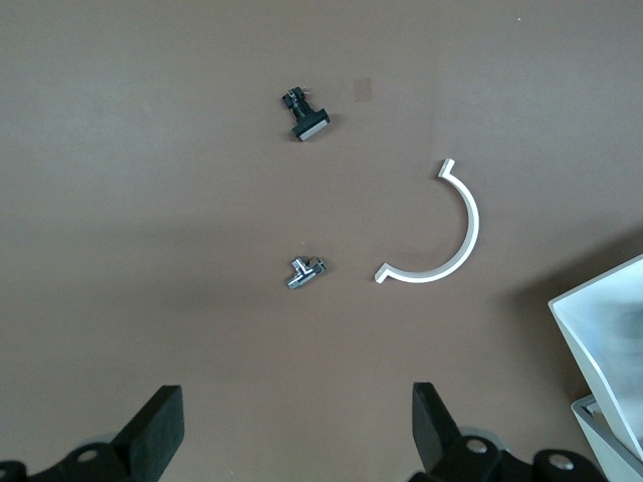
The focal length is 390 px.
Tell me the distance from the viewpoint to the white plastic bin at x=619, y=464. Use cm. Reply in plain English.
From the lens, the white plastic bin at x=619, y=464 is about 50.6 centimetres away.

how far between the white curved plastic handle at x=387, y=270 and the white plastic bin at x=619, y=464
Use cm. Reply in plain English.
A straight line from the white curved plastic handle at x=387, y=270 to the white plastic bin at x=619, y=464 would be 39.0 centimetres long.

